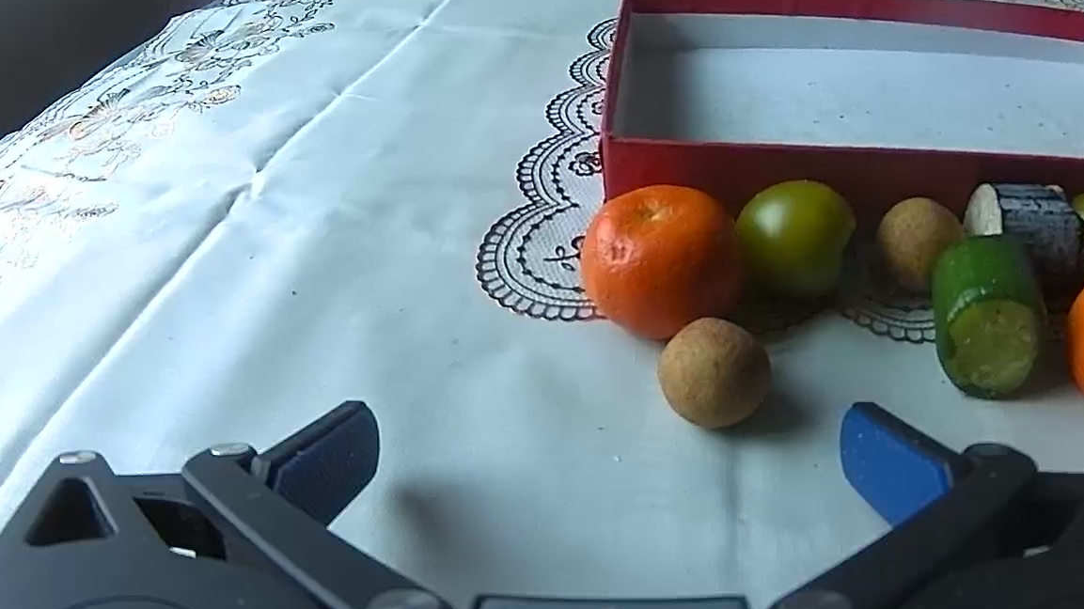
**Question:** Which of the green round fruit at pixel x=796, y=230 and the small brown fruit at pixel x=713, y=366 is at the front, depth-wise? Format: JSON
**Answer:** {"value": "small brown fruit"}

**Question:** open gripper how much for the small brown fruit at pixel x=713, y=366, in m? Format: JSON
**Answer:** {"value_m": 0.026}

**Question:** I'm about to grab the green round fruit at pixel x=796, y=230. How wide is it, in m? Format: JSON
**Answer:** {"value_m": 0.032}

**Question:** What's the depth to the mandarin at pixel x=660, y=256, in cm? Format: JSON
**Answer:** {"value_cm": 17.9}

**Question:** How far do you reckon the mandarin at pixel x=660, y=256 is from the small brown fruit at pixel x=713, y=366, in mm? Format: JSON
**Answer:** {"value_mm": 35}

